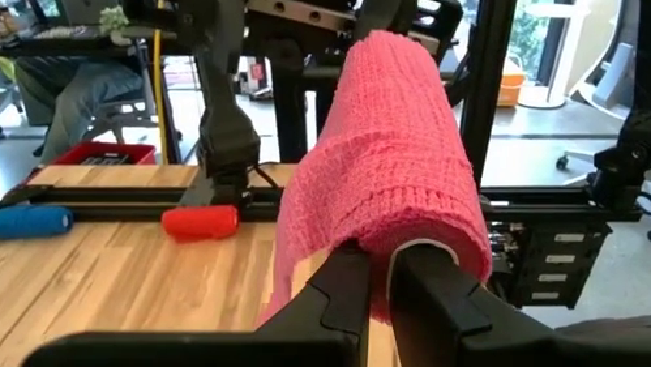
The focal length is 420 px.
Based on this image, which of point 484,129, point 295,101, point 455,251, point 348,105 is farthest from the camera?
point 295,101

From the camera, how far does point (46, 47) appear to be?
73.66 inches

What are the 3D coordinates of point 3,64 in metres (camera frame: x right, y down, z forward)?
(-2.155, -0.795, 2.787)

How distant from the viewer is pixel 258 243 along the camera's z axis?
2.093 ft

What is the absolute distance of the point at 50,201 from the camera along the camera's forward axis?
0.717 m

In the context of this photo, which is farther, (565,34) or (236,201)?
(565,34)

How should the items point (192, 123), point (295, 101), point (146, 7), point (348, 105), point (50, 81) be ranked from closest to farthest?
point (348, 105), point (146, 7), point (295, 101), point (50, 81), point (192, 123)

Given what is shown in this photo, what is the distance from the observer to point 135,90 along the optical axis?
2512mm

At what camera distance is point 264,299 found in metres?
0.544

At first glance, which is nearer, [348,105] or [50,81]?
[348,105]

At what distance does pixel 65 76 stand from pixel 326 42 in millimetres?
2645

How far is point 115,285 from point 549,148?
8.283ft

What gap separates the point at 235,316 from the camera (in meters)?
0.522

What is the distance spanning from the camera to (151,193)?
2.389ft

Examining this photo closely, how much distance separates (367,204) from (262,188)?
636mm

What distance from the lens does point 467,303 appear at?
0.065 meters

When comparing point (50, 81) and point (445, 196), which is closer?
point (445, 196)

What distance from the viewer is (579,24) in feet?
9.135

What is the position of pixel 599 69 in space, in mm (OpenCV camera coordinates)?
(1260, -522, 1899)

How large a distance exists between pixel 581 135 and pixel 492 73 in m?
2.491

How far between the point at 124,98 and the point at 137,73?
16.8 cm

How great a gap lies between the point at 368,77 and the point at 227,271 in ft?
1.650

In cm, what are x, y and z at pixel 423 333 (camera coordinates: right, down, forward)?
(1.6, 2.5, 7.0)
